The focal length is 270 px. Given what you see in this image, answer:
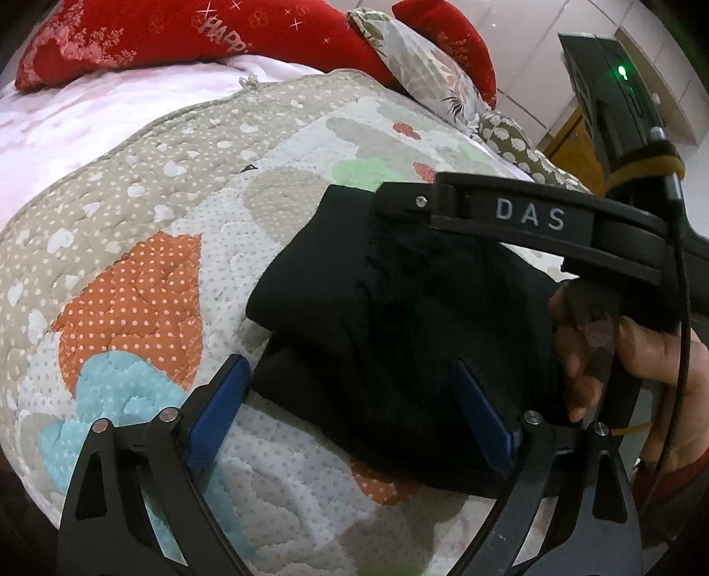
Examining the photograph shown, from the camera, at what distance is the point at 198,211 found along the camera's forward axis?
0.458 ft

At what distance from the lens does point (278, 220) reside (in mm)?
160

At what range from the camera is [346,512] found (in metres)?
0.083

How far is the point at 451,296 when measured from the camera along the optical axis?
0.457 ft

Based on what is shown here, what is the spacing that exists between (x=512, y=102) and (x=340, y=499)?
228.8 centimetres

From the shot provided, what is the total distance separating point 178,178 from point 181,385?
13.3 cm

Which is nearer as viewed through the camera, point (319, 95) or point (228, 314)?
point (228, 314)

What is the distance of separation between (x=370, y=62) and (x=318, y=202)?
1.756ft

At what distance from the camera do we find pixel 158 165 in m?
0.139

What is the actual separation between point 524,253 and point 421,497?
0.288m

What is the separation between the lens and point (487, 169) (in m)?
0.391

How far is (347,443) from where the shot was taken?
3.83 inches

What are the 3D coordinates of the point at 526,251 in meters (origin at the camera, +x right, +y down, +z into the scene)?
(0.216, -0.047, 0.285)

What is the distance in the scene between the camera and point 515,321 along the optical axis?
0.150 m

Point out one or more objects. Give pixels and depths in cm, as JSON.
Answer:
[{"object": "black pants", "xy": [399, 319], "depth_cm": 11.9}, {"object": "heart-patterned quilt", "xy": [155, 248], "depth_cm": 11.0}]

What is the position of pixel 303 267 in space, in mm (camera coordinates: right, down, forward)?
(-20, -9, 113)

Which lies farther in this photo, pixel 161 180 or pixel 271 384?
pixel 161 180

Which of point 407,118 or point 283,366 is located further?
point 407,118
